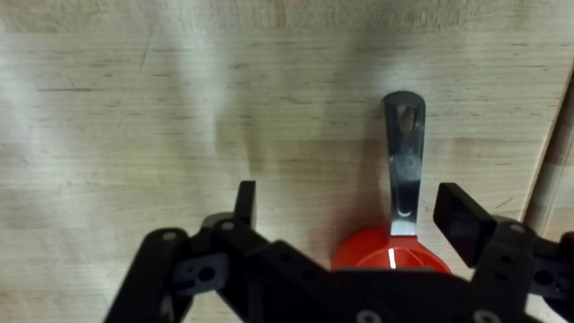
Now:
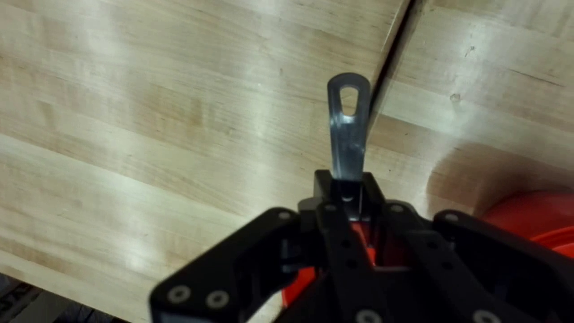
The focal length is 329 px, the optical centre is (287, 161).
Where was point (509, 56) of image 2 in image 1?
out of view
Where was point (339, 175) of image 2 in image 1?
moved
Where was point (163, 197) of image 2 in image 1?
out of view
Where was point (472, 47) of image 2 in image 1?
out of view
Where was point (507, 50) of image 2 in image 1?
out of view
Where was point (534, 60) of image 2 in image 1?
out of view
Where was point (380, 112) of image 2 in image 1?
[550, 206]
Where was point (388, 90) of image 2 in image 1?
[557, 180]
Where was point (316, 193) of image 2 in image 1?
moved
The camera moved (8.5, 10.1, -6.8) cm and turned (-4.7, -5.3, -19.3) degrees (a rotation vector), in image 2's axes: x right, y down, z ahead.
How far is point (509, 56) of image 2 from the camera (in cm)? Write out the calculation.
Match in image 1: out of view, so can't triangulate
Depth ≈ 21.6 cm
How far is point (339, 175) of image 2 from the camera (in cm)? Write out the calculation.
Match in image 1: it moved, so can't triangulate
Depth ≈ 15.5 cm
